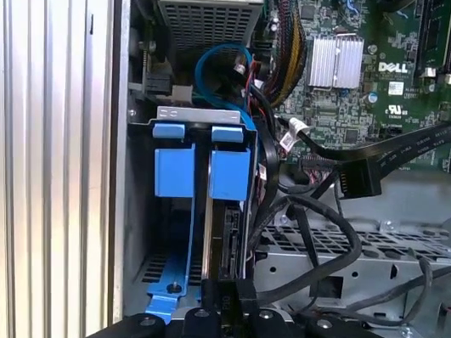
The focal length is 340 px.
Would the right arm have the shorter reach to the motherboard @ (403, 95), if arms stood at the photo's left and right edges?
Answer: yes
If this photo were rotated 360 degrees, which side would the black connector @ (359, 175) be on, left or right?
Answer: right
